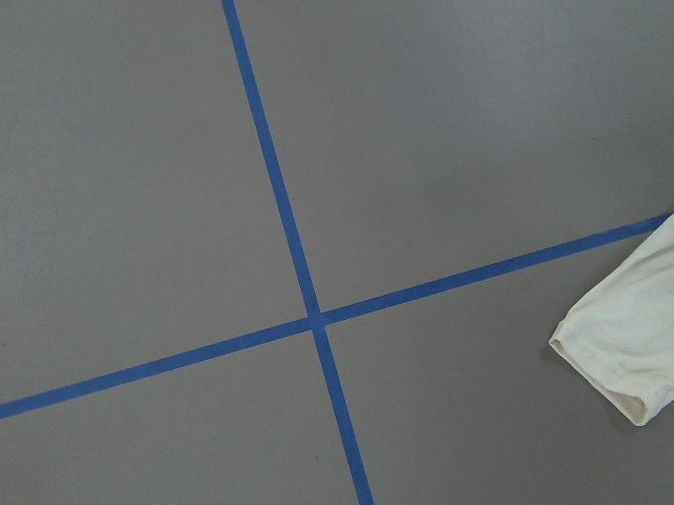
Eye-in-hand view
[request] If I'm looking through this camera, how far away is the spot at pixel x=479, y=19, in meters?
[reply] 0.420
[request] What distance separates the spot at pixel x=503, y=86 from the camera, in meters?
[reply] 0.408
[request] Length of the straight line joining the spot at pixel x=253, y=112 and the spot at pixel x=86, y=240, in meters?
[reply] 0.165
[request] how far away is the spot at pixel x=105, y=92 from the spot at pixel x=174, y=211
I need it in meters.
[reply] 0.120
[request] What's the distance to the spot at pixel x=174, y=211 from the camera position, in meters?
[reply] 0.384
